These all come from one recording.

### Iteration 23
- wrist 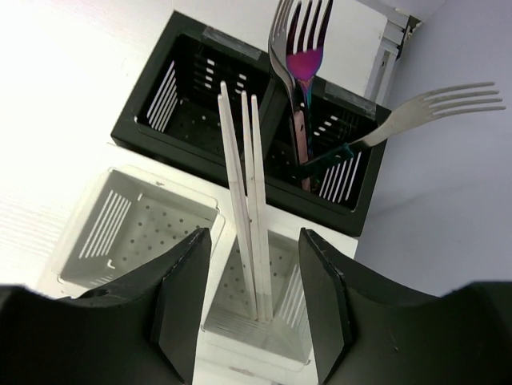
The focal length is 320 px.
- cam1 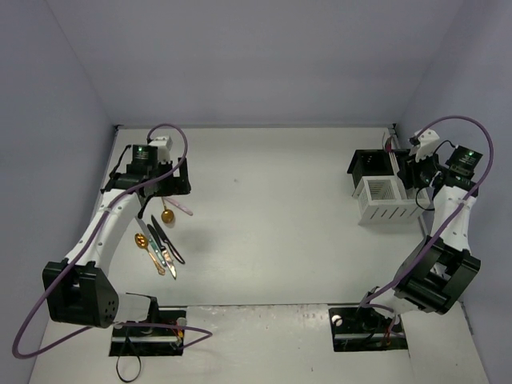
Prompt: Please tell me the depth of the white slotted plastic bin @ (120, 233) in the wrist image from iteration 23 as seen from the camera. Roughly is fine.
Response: 283 mm

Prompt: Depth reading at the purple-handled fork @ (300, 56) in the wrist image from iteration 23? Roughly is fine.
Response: 215 mm


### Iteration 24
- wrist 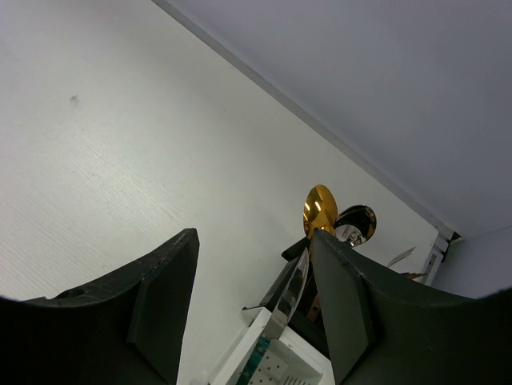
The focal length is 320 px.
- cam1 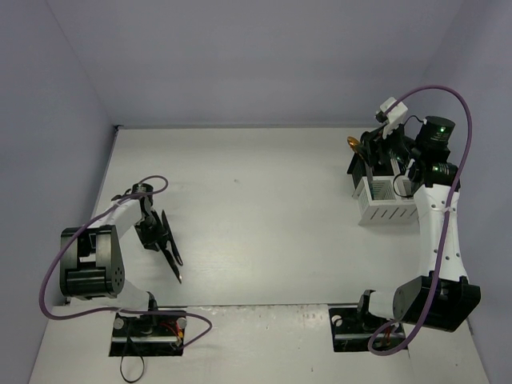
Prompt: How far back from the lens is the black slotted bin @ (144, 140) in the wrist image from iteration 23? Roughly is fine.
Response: 209 mm

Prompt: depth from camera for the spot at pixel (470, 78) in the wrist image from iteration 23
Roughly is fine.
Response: 312 mm

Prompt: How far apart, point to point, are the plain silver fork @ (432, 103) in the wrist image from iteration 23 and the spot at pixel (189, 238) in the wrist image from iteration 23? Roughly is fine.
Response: 183 mm

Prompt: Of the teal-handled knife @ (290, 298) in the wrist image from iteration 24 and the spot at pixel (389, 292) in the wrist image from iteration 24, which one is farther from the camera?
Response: the teal-handled knife @ (290, 298) in the wrist image from iteration 24

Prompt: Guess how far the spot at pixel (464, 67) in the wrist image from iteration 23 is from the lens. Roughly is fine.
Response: 327 mm

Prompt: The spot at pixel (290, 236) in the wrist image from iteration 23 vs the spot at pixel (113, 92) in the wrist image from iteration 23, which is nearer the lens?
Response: the spot at pixel (290, 236) in the wrist image from iteration 23

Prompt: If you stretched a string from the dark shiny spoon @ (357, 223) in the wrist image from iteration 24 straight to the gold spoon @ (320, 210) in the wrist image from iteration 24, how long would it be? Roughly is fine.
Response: 42 mm

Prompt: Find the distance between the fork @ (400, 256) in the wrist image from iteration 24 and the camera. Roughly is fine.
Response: 529 mm

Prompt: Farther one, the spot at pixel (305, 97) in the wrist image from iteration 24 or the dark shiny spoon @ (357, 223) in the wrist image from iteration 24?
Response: the spot at pixel (305, 97) in the wrist image from iteration 24

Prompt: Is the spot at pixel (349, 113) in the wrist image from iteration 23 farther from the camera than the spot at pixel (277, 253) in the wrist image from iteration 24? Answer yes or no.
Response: no

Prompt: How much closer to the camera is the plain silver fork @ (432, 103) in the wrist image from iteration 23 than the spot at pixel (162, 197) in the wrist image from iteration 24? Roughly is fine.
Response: 265 mm

